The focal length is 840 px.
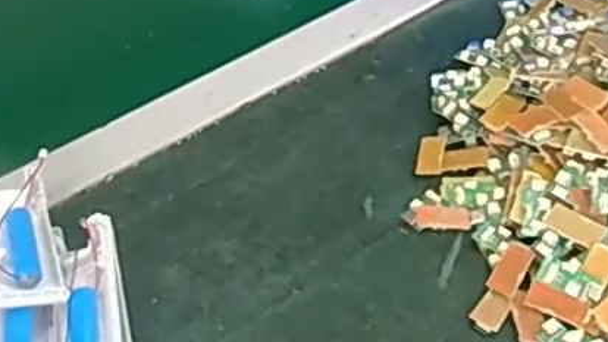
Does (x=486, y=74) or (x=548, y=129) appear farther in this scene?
(x=486, y=74)

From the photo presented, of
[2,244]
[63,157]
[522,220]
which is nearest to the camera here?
[2,244]

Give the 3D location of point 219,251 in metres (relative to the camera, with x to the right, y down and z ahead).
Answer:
(-0.050, 0.047, 0.495)

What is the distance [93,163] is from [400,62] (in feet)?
0.73

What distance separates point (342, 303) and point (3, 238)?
187mm

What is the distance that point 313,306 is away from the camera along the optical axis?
47.1 cm

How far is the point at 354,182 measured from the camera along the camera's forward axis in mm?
523

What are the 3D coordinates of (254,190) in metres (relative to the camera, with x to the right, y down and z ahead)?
(-0.031, 0.011, 0.523)

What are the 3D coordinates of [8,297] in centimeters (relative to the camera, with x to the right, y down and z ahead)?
(-15.2, 6.5, 42.8)

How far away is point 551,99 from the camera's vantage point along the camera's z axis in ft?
1.71

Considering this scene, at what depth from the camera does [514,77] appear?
1.803ft

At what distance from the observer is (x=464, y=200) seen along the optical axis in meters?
0.51

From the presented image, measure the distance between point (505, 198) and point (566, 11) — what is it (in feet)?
0.59

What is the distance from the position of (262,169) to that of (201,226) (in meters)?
0.06

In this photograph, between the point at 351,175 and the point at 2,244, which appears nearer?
the point at 2,244

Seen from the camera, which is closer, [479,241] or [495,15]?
[479,241]

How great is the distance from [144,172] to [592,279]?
0.27 m

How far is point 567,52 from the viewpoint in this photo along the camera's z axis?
0.55 m

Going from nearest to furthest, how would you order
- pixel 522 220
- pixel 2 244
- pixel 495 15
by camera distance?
1. pixel 2 244
2. pixel 522 220
3. pixel 495 15

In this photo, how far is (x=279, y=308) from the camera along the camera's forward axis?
471 mm

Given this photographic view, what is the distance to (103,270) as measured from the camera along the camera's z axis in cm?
45.5

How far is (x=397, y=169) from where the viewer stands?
20.80 inches

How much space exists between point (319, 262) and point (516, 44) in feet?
0.69
